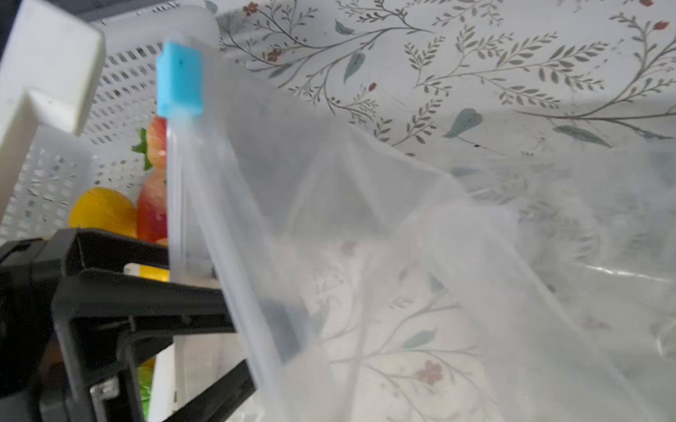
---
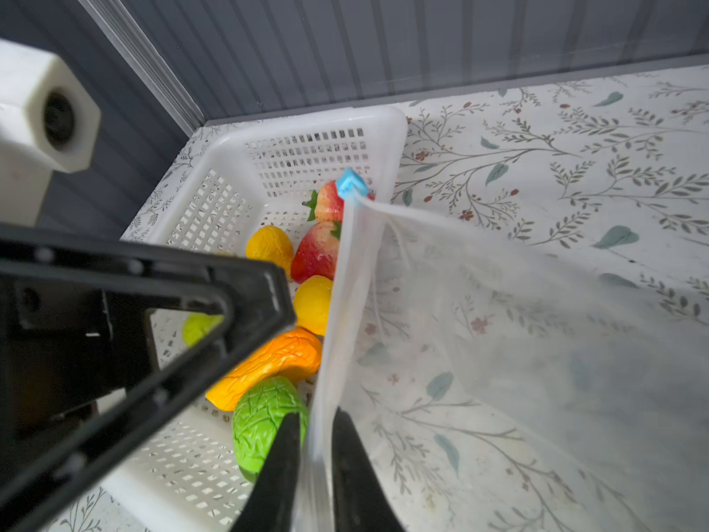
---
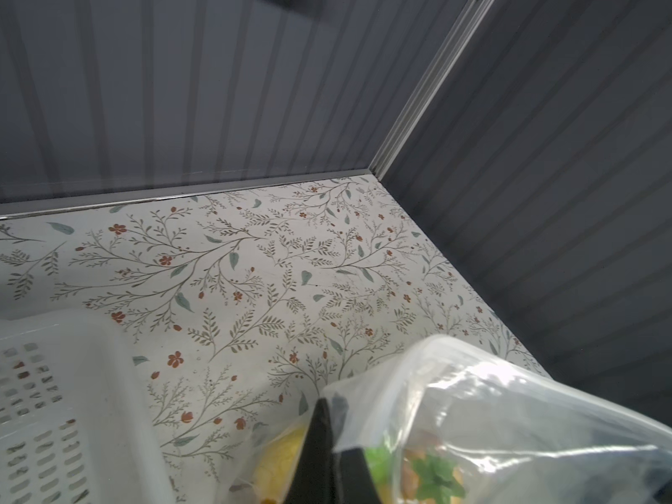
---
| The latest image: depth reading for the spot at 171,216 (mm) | 429 |
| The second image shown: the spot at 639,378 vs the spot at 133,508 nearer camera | spot at 133,508 |
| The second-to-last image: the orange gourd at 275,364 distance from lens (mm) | 263 |
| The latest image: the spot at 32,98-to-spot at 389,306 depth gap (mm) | 215 |
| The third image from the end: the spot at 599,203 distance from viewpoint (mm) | 263 |
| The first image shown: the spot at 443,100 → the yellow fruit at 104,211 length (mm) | 303 |
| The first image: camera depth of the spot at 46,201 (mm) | 380 |
